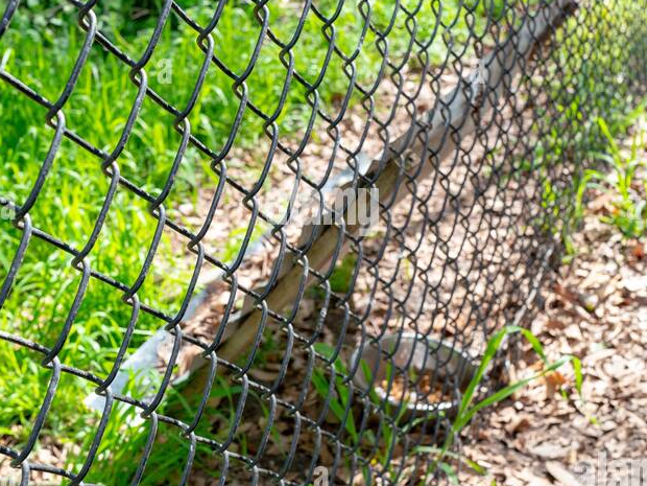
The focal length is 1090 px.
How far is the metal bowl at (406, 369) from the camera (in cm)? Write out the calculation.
Edge pixels: (351, 369), (476, 369)
Real size: about 37.4 cm
Size in the image = 476 - 351 = 125 px
Distance = focal length * real size / size in the image = 1090 * 37.4 / 125 = 326.1 cm
